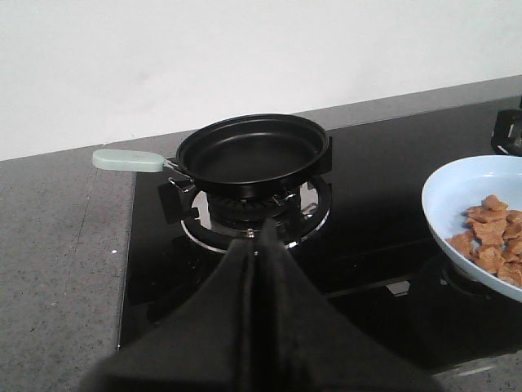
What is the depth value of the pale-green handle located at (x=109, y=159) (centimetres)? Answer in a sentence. Looking through the camera, the pale-green handle located at (x=109, y=159) is about 36.3 centimeters away.
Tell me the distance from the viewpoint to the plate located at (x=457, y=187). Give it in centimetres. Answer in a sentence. The z-distance from the camera to the plate located at (x=457, y=187) is 39.4 centimeters.
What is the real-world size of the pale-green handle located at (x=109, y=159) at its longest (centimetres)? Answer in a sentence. The longest visible dimension of the pale-green handle located at (x=109, y=159) is 6.4 centimeters.
